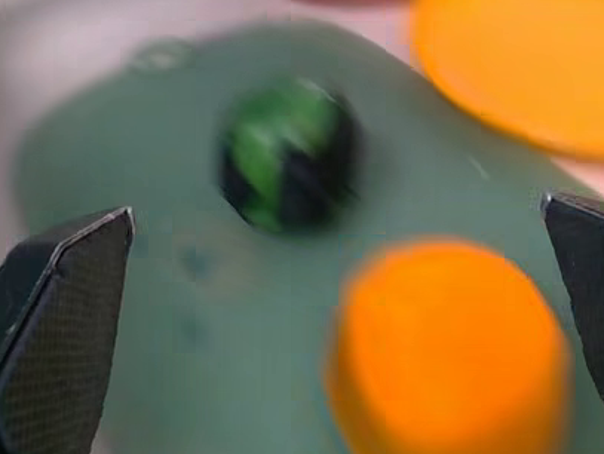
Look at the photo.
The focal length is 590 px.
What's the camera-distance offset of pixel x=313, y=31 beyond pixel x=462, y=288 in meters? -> Relative to the camera, pixel x=313, y=31 is deeper than pixel x=462, y=288 by 0.196 m.
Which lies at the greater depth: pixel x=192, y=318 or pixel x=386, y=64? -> As for pixel x=192, y=318 and pixel x=386, y=64, the farther away is pixel x=386, y=64.
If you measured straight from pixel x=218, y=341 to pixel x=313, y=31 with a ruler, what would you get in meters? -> The segment joining pixel x=218, y=341 and pixel x=313, y=31 has a length of 0.212 m.
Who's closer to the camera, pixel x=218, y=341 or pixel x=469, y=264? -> Comparing pixel x=218, y=341 with pixel x=469, y=264, the nearer to the camera is pixel x=469, y=264.
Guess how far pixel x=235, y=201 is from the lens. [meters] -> The distance from the camera to pixel x=235, y=201 is 0.221 m.
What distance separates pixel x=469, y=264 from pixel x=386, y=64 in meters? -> Straight-line distance, pixel x=469, y=264 to pixel x=386, y=64: 0.188 m.
